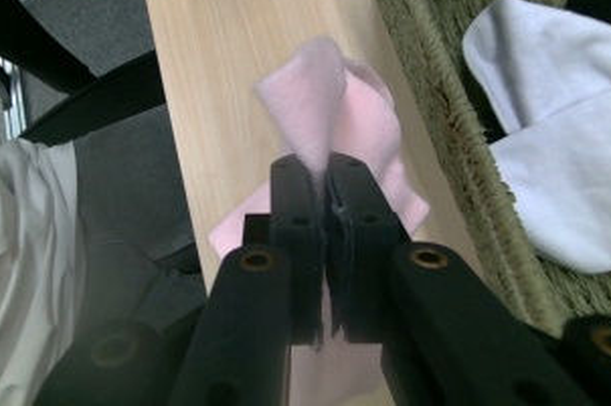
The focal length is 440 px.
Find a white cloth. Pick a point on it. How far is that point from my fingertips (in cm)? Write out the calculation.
Where the fingertips would meet: at (311, 188), depth ≈ 11.2 cm
White cloth: at (599, 156), depth ≈ 22.0 cm
Ahead = object depth − fingertip depth = 22.0 − 11.2 = 10.8 cm
Right of the fingertips ≈ 15.4 cm
Down from the fingertips ≈ -1.0 cm
Distance = √(ahead² + right² + down²) = √(10.8² + 15.4² + (-1.0)²) = 18.8 cm
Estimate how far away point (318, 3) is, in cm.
32.4
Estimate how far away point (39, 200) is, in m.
0.423
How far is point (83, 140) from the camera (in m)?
0.502
